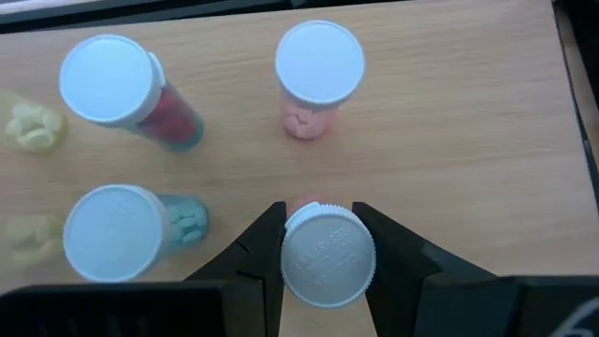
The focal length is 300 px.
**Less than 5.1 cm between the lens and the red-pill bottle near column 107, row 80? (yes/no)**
No

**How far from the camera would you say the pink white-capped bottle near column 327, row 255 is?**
The depth is 8.3 cm.

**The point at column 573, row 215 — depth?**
The point at column 573, row 215 sits about 15.1 cm away.

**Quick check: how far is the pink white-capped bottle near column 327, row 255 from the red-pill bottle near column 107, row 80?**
That's roughly 7.9 cm.

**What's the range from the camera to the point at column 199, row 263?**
Maybe 14.1 cm.

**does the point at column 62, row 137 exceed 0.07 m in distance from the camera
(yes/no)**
Yes

